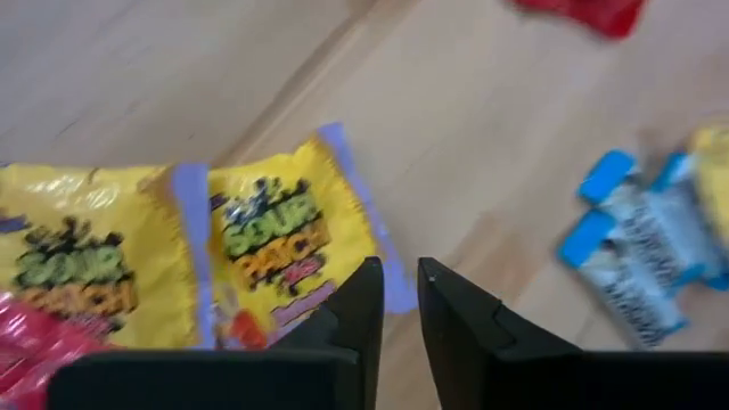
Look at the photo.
### If they were exactly equal in size, which would fill more of the frame: the red packet at [608, 16] or the yellow candy packet at [105, 228]?
the yellow candy packet

### To grab the blue-white candy packet at [594, 251] from the side while staying clear of the yellow candy packet at [105, 228], approach from its right or left side, camera's view?
right

### To put a marker next to the yellow candy packet at [105, 228] on the side nearest the blue-white candy packet at [594, 251], should it go on the right or left of the yellow candy packet at [105, 228] in the photo?
right

### Of the yellow candy packet at [105, 228] and the blue-white candy packet at [594, 251], is the blue-white candy packet at [594, 251] the one that isn't nearer the camera?
yes

